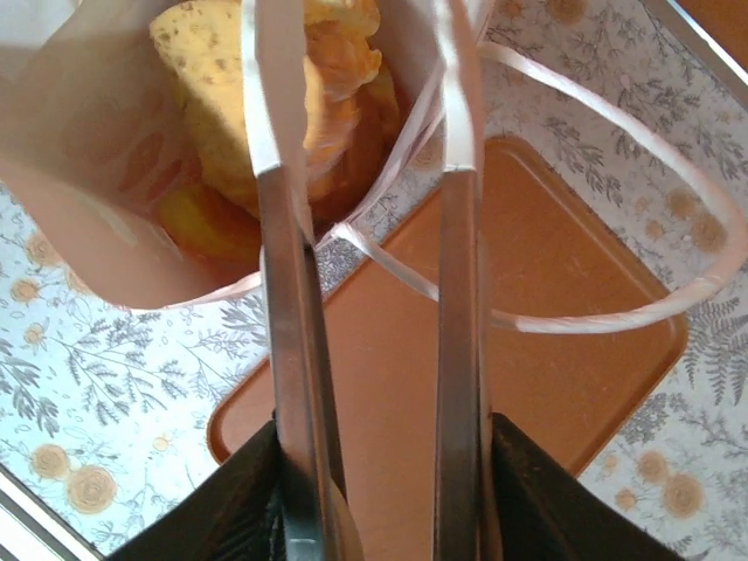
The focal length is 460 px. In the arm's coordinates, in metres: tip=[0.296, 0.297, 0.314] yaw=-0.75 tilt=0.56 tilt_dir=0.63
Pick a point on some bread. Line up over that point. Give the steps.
Bread: at (228, 88)
Going straight down, the gripper lands at: (341, 350)
Gap right in the picture ~ -0.057 m
Gap up in the picture ~ 0.135 m
Picture right, in the arm's axes = (cos(yaw), sin(yaw)) = (cos(-0.75), sin(-0.75)) = (0.732, -0.682)
Picture up, in the arm's axes = (-sin(yaw), cos(yaw)) = (0.682, 0.732)
Move = gap right * picture right + gap up * picture up = -0.057 * (0.732, -0.682) + 0.135 * (0.682, 0.732) = (0.050, 0.138) m
Target = tip + move = (0.296, 0.297) + (0.050, 0.138) = (0.346, 0.435) m
Length of the move = sqrt(0.050**2 + 0.138**2) = 0.147 m
Already lined up (within 0.02 m)? 0.147 >= 0.02, so no
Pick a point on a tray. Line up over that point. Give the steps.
Tray: at (549, 351)
Going straight down, the gripper lands at: (341, 350)
Gap right in the picture ~ 0.187 m
Gap up in the picture ~ -0.005 m
Picture right, in the arm's axes = (cos(yaw), sin(yaw)) = (cos(-0.75), sin(-0.75)) = (0.732, -0.682)
Picture up, in the arm's axes = (-sin(yaw), cos(yaw)) = (0.682, 0.732)
Move = gap right * picture right + gap up * picture up = 0.187 * (0.732, -0.682) + (-0.005) * (0.682, 0.732) = (0.133, -0.131) m
Target = tip + move = (0.296, 0.297) + (0.133, -0.131) = (0.429, 0.166) m
Length of the move = sqrt(0.133**2 + (-0.131)**2) = 0.187 m
Already lined up (within 0.02 m)? 0.187 >= 0.02, so no
